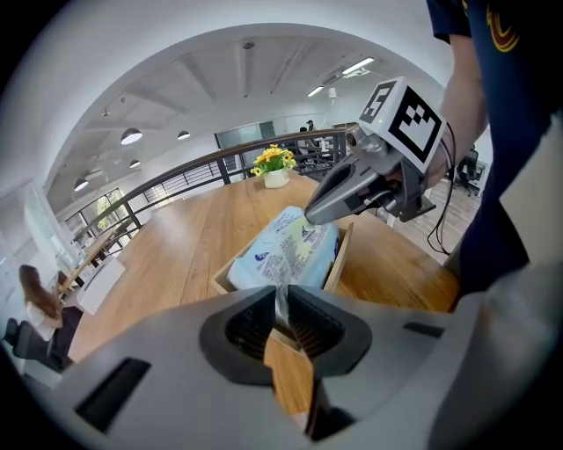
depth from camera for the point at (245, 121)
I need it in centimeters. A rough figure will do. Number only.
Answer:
463
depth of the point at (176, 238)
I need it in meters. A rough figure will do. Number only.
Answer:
0.38
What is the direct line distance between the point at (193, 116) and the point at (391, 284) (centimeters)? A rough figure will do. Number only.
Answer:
673
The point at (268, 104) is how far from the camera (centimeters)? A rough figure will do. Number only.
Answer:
435
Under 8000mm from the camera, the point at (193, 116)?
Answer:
Yes
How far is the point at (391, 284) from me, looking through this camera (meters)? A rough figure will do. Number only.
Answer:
0.15
